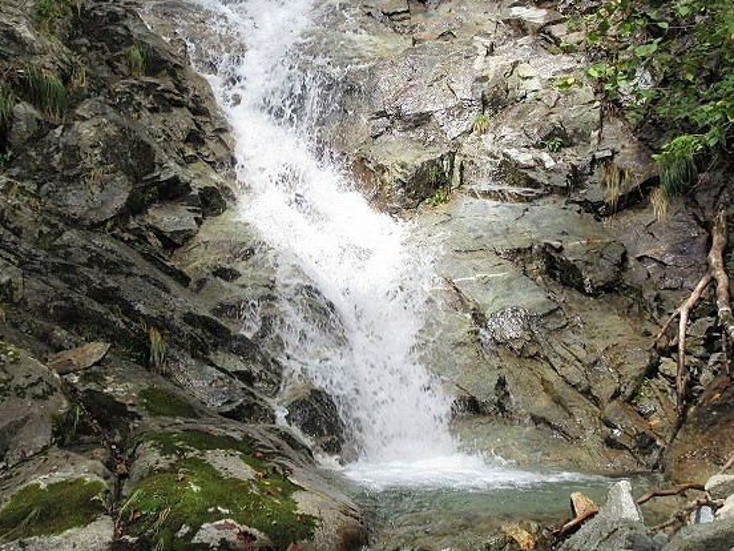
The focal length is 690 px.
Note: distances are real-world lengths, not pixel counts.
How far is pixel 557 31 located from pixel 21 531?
414 inches

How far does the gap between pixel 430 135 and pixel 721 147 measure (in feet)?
13.2

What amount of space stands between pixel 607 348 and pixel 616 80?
2.99 m

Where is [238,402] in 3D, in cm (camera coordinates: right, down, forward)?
(-122, 119, 658)

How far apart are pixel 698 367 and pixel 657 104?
11.7 ft

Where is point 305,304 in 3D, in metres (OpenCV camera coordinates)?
(-0.76, 0.34, 8.41)

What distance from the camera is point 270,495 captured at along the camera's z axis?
466 centimetres

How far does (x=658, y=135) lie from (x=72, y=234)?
24.9 ft

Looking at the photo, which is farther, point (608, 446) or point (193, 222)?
point (193, 222)

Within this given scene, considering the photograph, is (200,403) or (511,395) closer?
(200,403)

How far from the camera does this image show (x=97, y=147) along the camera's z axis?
8.34 meters

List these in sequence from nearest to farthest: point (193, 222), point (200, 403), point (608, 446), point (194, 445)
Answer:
point (194, 445) < point (200, 403) < point (608, 446) < point (193, 222)

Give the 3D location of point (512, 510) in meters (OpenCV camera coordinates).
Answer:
(1.11, 1.79, 5.54)

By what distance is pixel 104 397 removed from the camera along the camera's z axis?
544cm

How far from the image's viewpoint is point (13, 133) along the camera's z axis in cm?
781

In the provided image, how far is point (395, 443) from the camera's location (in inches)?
303

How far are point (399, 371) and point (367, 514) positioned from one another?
9.97ft

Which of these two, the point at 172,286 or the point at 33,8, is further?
the point at 33,8

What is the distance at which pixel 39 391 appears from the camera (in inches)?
197

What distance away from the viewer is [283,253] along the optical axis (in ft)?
29.6

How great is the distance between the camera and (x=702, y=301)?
7997 mm

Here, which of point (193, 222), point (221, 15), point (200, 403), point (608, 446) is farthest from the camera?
point (221, 15)

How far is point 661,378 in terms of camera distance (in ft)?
25.4
